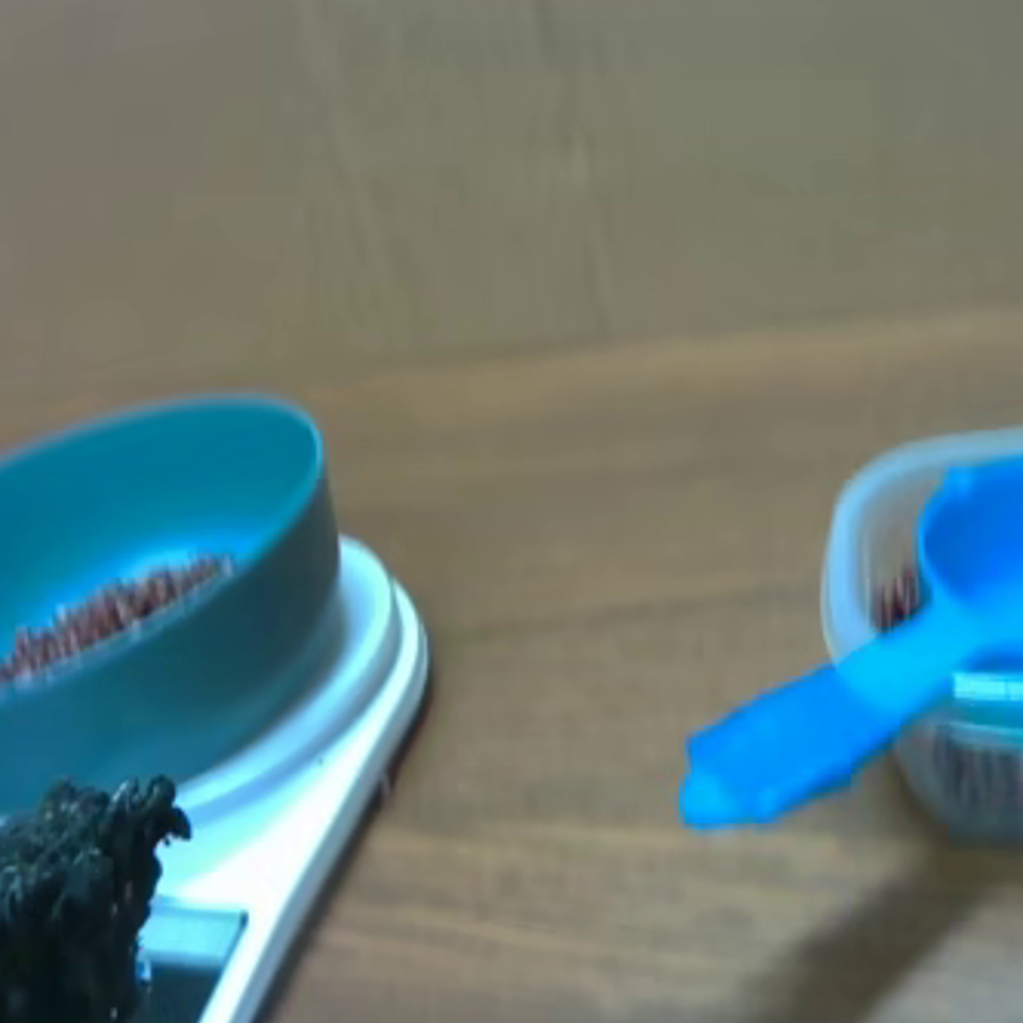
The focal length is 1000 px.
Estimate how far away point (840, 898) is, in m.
0.267
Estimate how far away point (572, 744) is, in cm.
33.5
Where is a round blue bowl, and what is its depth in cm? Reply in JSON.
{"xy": [173, 480], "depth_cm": 38.7}
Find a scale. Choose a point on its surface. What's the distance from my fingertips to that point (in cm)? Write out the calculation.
Where the fingertips would meet: at (643, 851), depth ≈ 9.5 cm
Scale: at (274, 803), depth ≈ 30.4 cm
Forward = object depth − fingertip depth = 30.4 − 9.5 = 20.9 cm
Right of the fingertips ≈ -11.3 cm
Down from the fingertips ≈ 6.2 cm
Distance = √(forward² + right² + down²) = √(20.9² + (-11.3)² + 6.2²) = 24.6 cm
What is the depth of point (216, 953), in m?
0.264
